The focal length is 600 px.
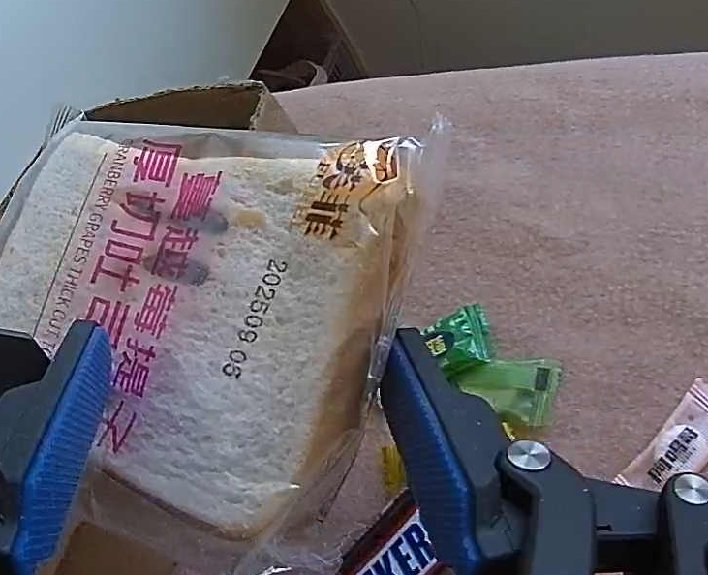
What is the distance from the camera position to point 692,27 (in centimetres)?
58.9

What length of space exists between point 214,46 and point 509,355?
48.2 cm

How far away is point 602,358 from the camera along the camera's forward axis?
0.195 m

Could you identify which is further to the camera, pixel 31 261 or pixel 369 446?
pixel 369 446

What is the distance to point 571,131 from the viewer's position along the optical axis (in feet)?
0.803

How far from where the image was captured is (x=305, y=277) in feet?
0.361

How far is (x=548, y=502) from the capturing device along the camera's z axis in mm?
76

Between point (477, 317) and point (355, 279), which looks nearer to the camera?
point (355, 279)

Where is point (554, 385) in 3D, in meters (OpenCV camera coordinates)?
(0.069, 0.035, 0.197)

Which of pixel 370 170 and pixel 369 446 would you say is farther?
pixel 369 446

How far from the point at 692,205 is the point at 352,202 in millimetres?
163

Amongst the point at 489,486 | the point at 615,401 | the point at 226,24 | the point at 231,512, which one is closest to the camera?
the point at 489,486

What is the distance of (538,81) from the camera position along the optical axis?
26.5cm

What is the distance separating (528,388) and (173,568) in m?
0.149

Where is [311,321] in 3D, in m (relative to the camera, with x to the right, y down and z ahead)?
(-0.008, 0.006, 0.108)

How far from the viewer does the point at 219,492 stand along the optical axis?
0.105 meters

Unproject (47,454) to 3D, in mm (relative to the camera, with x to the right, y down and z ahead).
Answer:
(-42, 26, 76)

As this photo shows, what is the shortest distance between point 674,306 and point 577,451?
0.060 metres

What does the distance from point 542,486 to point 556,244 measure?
0.523ft

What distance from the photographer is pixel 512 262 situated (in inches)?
8.97

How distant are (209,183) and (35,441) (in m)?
0.067

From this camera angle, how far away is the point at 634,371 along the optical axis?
0.188 meters

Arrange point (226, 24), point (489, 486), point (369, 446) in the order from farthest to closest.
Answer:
1. point (226, 24)
2. point (369, 446)
3. point (489, 486)
